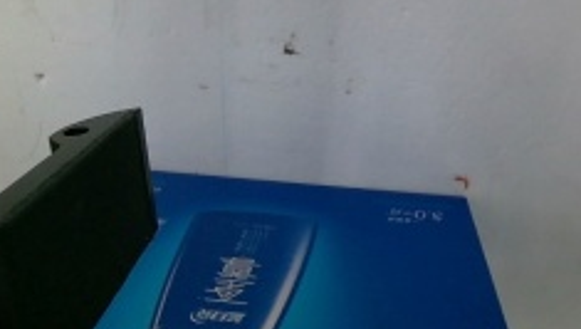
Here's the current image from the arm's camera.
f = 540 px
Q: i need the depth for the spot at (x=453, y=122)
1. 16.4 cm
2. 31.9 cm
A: 2. 31.9 cm
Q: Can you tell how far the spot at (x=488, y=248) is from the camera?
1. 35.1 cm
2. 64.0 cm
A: 1. 35.1 cm
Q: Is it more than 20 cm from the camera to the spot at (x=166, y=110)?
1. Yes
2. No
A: 1. Yes
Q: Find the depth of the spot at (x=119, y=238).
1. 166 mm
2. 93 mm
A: 2. 93 mm
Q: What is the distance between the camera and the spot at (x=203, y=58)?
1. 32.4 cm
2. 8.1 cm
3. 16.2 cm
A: 1. 32.4 cm
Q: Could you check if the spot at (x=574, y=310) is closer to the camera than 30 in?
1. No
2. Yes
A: 2. Yes
